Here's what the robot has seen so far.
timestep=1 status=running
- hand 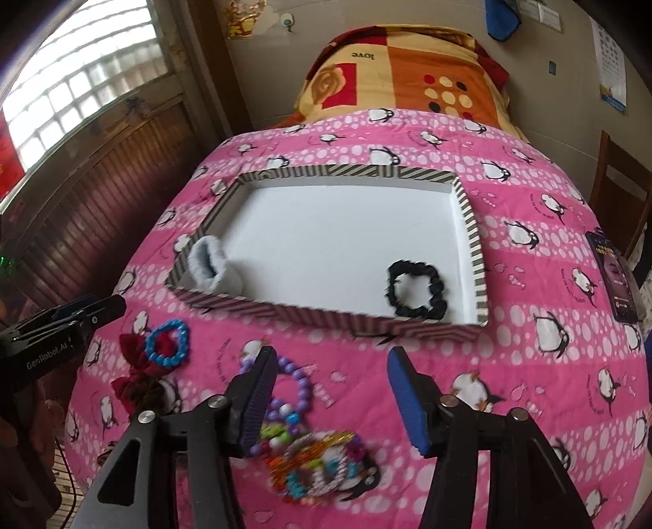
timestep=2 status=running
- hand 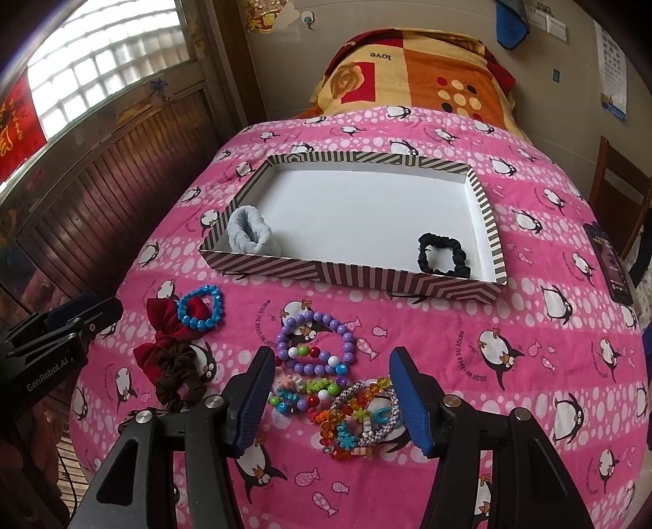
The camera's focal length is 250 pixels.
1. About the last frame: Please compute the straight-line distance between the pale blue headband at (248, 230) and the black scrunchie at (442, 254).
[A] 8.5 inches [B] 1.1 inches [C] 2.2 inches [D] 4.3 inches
[A]
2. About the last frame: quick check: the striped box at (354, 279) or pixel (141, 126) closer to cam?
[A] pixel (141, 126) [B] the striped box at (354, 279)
[B]
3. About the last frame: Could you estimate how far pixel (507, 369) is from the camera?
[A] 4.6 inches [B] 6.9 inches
[B]
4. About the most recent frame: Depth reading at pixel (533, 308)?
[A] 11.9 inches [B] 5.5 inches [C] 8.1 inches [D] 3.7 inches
[C]
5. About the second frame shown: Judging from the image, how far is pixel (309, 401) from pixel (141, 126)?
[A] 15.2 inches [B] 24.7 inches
[B]
